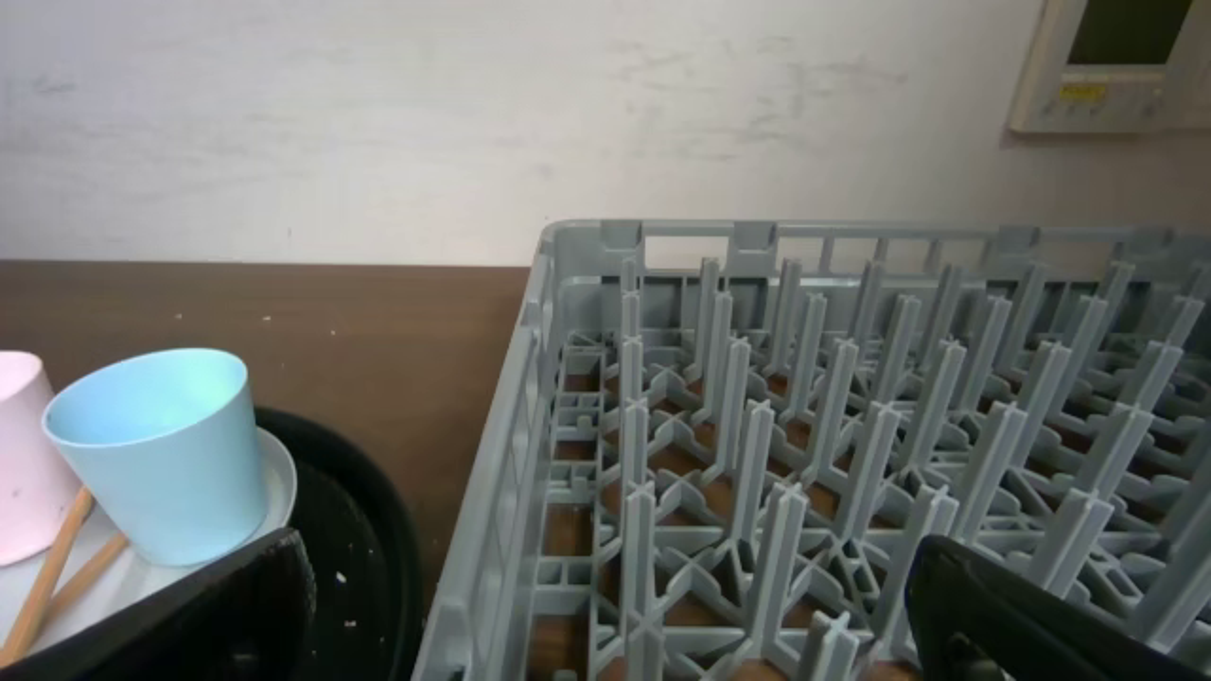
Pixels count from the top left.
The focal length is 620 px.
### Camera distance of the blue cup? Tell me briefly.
Its depth is about 25.2 cm.

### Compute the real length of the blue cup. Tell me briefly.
10.0 cm.

